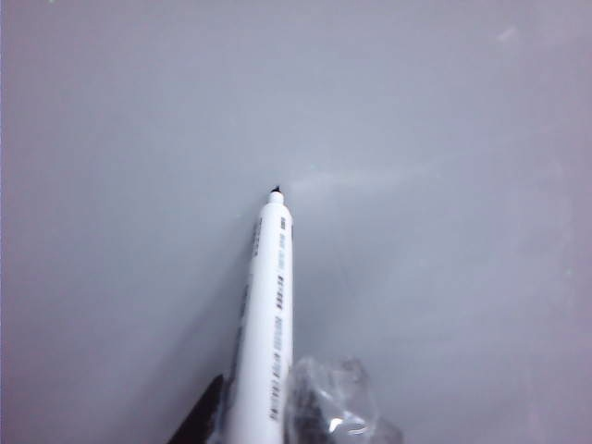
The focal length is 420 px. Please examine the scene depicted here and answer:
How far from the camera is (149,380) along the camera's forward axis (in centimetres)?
24.2

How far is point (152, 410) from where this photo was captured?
0.24 m
